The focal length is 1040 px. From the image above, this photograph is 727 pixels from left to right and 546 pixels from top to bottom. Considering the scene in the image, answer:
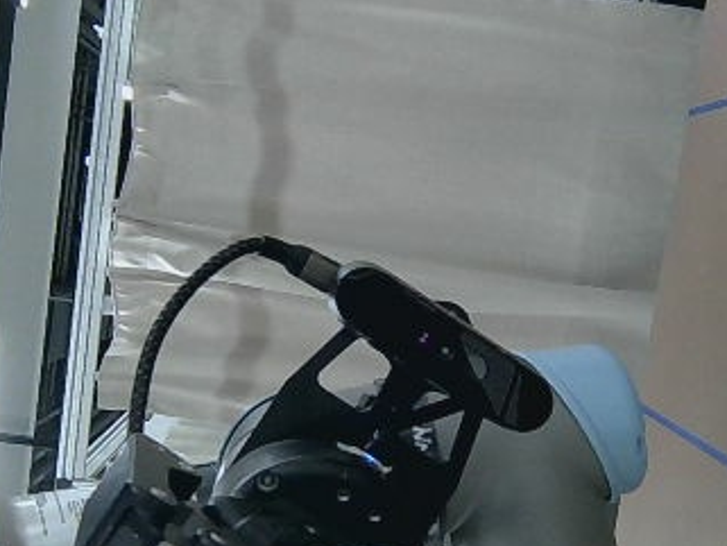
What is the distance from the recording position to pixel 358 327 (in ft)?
1.221

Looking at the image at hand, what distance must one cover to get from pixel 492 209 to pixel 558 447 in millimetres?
1411

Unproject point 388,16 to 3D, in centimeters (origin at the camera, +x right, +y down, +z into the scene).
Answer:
(4.4, -44.1, 184.9)

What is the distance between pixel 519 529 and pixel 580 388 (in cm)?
7.3

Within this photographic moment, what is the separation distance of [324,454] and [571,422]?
6.17 inches

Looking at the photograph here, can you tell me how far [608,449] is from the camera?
0.471 metres

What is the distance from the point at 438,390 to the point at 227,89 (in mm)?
1529

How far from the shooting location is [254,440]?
376 mm

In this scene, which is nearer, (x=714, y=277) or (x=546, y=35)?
(x=714, y=277)

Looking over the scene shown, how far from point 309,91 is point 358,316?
1.521 meters

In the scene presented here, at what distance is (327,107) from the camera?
1.854 metres

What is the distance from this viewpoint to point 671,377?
131.6cm

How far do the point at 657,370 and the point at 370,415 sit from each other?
105.9 centimetres

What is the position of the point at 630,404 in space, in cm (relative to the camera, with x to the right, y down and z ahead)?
(12.5, 6.1, 48.2)

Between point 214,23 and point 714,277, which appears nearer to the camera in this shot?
point 714,277

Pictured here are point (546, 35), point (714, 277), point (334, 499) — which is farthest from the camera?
point (546, 35)

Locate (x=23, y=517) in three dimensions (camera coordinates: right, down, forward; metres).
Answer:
(-0.193, 0.139, 0.594)

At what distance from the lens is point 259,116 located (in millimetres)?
1857

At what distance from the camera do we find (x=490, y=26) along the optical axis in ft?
6.059

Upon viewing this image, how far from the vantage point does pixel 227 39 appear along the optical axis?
185.3 centimetres

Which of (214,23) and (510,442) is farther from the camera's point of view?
(214,23)

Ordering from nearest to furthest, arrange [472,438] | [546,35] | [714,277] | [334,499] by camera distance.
[334,499] → [472,438] → [714,277] → [546,35]

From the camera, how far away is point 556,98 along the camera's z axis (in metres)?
1.850
